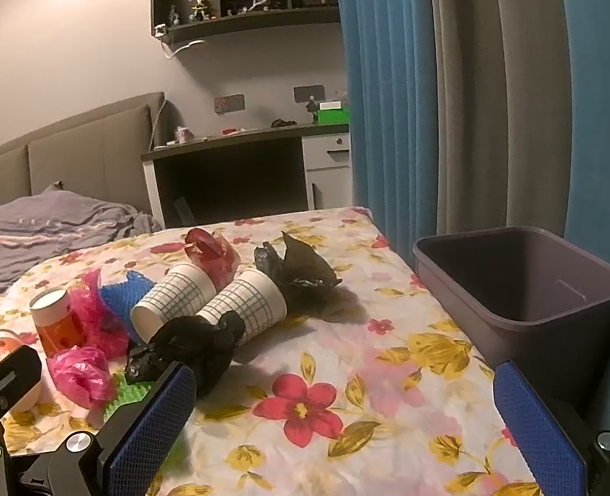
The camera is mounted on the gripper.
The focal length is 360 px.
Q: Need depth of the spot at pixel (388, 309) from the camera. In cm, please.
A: 40.0
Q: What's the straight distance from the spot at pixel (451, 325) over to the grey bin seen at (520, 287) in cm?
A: 24.8
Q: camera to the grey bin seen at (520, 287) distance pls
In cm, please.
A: 51.1
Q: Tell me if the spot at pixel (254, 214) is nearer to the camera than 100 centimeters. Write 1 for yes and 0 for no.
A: 0
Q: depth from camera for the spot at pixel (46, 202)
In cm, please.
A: 156.7
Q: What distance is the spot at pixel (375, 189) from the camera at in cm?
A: 121.2
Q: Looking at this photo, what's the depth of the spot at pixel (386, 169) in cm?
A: 104.2
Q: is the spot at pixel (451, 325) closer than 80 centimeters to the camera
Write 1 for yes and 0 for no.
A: 1
